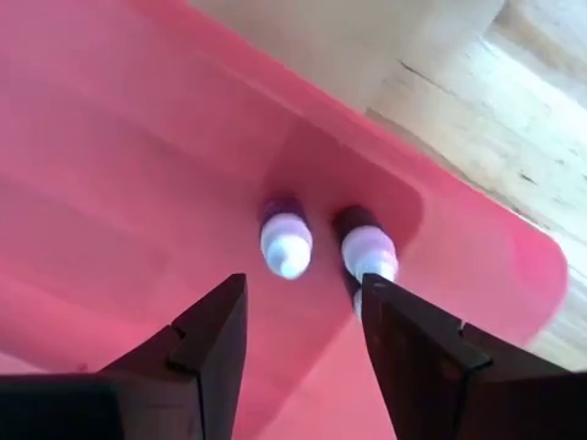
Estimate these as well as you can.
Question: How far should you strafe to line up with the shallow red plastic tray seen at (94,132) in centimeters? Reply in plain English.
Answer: Looks like 7.8 centimetres left.

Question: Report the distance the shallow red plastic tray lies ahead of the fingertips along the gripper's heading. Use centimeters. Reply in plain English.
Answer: About 5.9 centimetres, forward only.

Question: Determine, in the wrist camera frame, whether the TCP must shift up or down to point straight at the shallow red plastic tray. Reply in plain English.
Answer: Looks like up.

